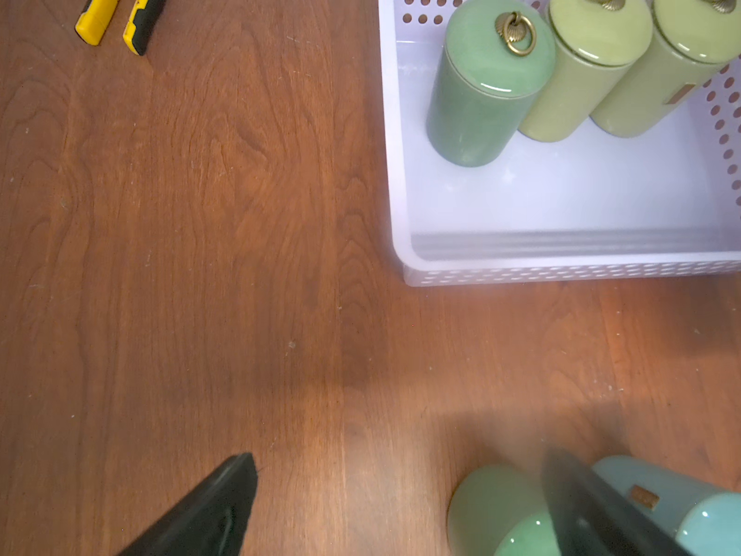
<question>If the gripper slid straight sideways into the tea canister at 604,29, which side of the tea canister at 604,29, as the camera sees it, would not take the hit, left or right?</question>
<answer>right</answer>
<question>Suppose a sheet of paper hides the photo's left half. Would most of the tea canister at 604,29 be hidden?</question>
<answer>no</answer>
